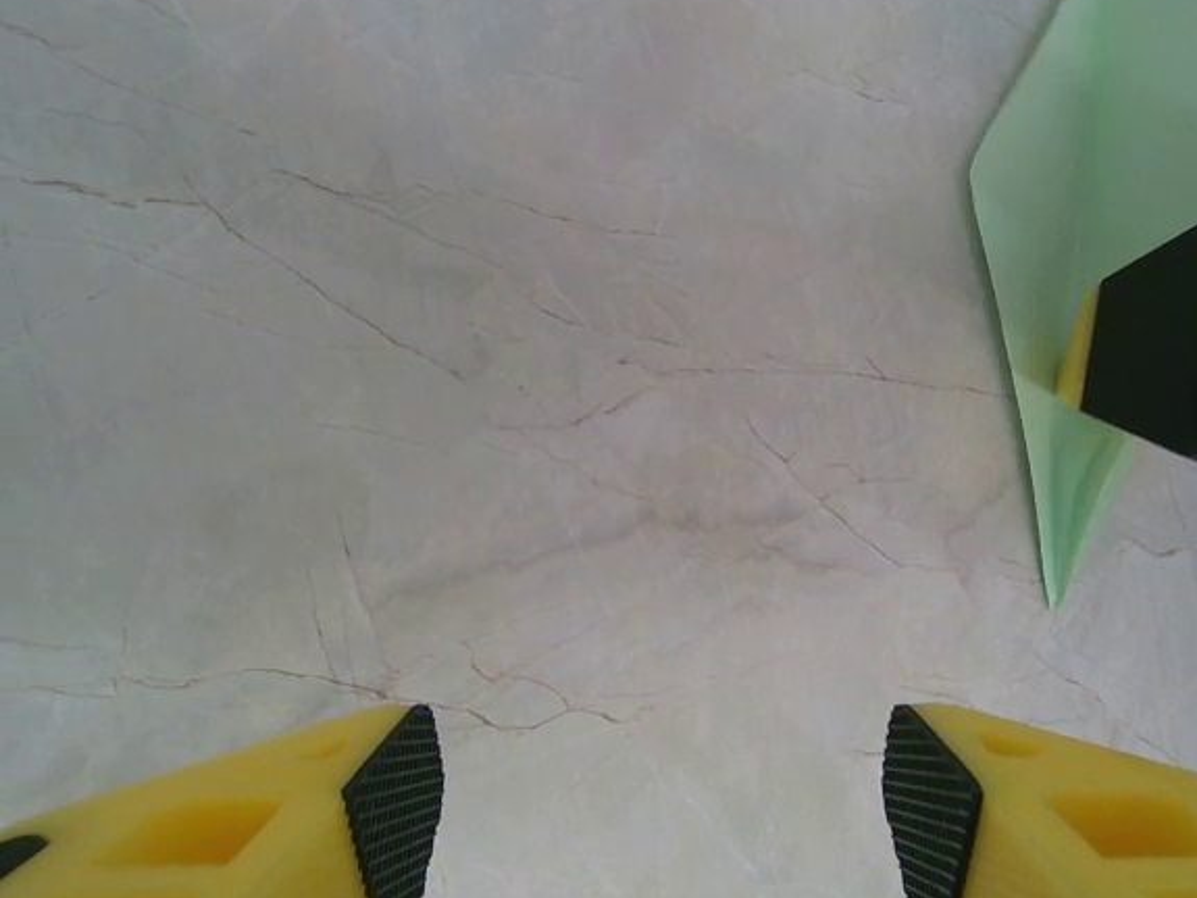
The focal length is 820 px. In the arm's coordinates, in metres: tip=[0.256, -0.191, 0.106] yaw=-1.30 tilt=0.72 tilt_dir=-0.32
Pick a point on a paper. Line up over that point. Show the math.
Paper: pixel (1121, 142)
Going straight down, the gripper lands at: (470, 654)
Error right in the image ≈ 0.207 m
Error up in the image ≈ 0.153 m
Image right, in the arm's axes = (cos(yaw), sin(yaw)) = (cos(-1.30), sin(-1.30)) = (0.267, -0.964)
Image up, in the arm's axes = (-sin(yaw), cos(yaw)) = (0.964, 0.267)
Move = error right × image right + error up × image up = 0.207 × (0.267, -0.964) + 0.153 × (0.964, 0.267) = (0.203, -0.159) m
New position = tip + move = (0.256, -0.191) + (0.203, -0.159) = (0.459, -0.350) m
Distance to move = √(0.203² + (-0.159)²) = 0.258 m
Lined up already (within 0.02 m)? 0.258 ≥ 0.02, so no
